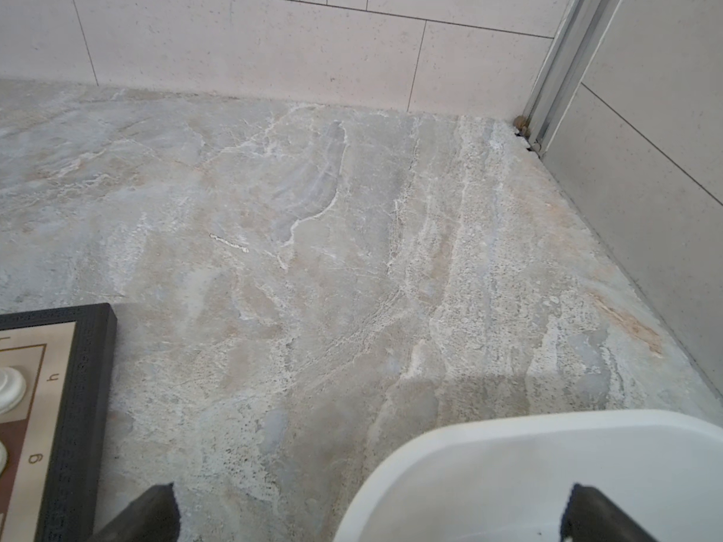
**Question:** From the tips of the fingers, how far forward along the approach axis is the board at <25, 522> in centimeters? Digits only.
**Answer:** 2.3

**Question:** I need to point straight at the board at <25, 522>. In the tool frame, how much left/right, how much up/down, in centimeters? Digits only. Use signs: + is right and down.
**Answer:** [-11.1, 3.6]

